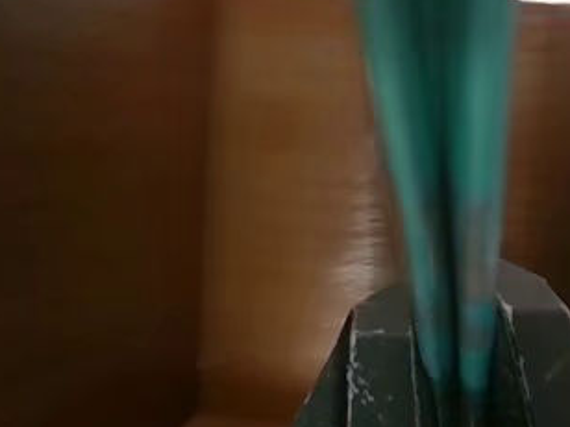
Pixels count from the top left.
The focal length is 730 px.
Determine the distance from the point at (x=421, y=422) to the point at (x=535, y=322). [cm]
Looks like 1.7 cm.
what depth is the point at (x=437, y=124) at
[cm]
That's 6.5 cm.
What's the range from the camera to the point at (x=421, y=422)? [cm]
The point at (x=421, y=422) sits about 6.4 cm away.
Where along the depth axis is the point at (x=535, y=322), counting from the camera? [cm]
The depth is 7.1 cm.
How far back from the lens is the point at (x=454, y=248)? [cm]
That's 6.8 cm.
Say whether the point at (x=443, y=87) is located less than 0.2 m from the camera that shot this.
Yes
